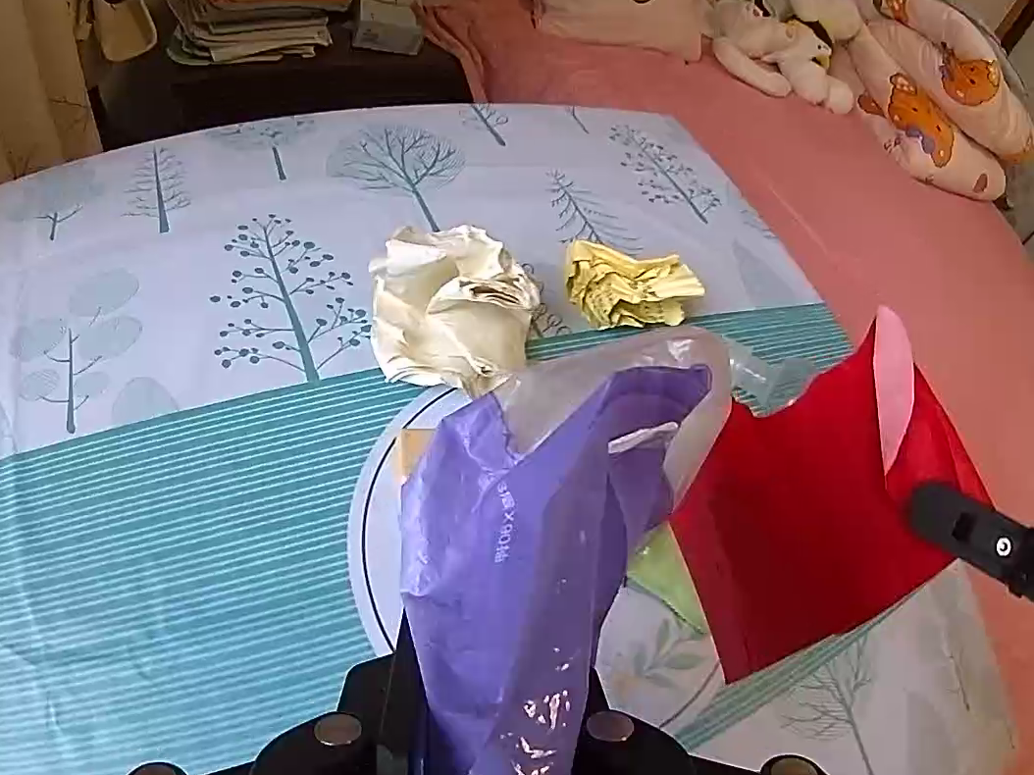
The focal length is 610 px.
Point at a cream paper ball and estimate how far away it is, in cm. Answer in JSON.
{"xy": [447, 314], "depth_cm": 26.3}
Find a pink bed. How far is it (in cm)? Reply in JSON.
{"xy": [930, 267], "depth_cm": 79.2}
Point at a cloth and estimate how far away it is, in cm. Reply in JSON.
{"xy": [95, 540], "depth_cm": 22.8}
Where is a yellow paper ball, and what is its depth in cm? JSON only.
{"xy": [626, 283], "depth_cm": 30.8}
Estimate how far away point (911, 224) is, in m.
0.855
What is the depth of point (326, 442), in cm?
27.2
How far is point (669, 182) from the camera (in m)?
0.435
